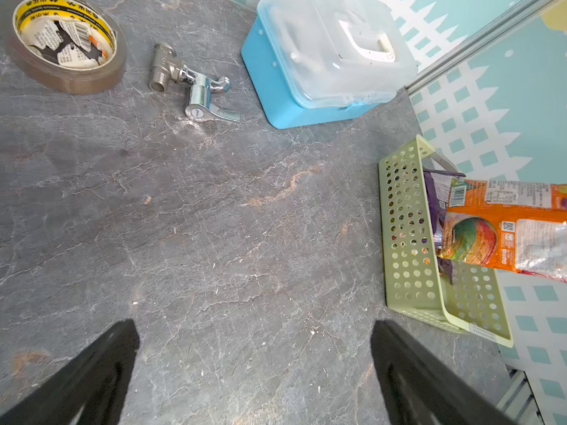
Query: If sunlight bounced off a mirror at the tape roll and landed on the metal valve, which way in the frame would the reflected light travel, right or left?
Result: right
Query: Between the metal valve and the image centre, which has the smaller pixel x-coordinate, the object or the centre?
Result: the object
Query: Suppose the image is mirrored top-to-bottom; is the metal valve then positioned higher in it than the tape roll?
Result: yes
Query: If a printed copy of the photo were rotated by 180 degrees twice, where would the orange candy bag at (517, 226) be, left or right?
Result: right
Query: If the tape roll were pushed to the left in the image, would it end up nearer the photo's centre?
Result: no
